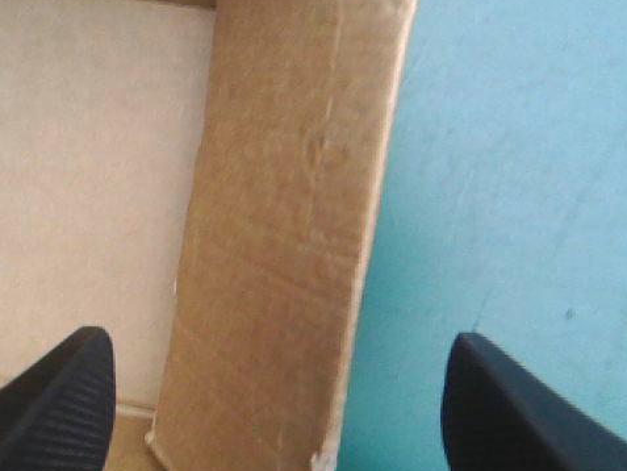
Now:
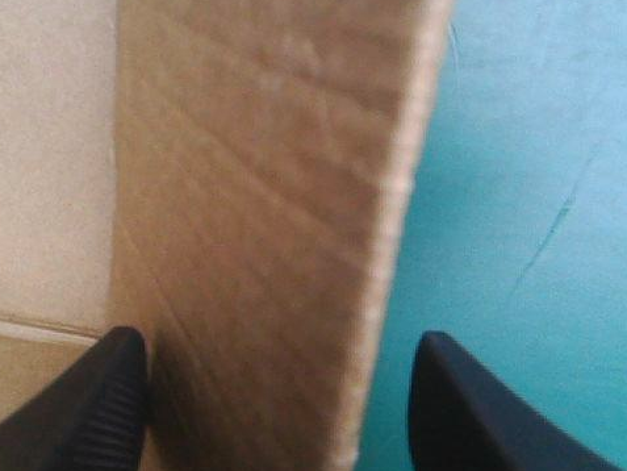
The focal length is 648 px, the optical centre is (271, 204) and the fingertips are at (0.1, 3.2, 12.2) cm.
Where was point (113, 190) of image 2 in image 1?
[175, 309]
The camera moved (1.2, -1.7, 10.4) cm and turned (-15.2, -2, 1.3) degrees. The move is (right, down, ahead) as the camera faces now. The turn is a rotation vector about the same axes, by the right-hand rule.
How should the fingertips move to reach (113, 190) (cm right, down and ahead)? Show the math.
Same point in image 1: (175, 309)
Lens distortion: small
With the camera's turn undone = (175, 309) rotated by (15.2, 2, -1.3) degrees = (199, 138)
Disparity in x = 199 - 113 = 86 px
Pixels from centre = 199 - 271 = -72 px
Depth = (focal length * move right - pixels from centre * move ahead) / disparity = (648 * 1.2 - (-72) * 10.4) / 86 = (777.6 - (-748.8)) / 86 = 1526.4 / 86 = 17.7 cm
Right of the camera = (x - centre x) * depth / focal length = (113 - 271) * 17.7 / 648 = -4.3 cm
Down from the camera = (y - centre y) * depth / focal length = (190 - 204) * 17.7 / 648 = -0.4 cm
Offset = (right, down, depth) - fingertips = (-4.3, -0.4, 17.7) - (0.1, 3.2, 12.2) = (-4.4, -3.6, 5.5) cm
Between the fingers? no
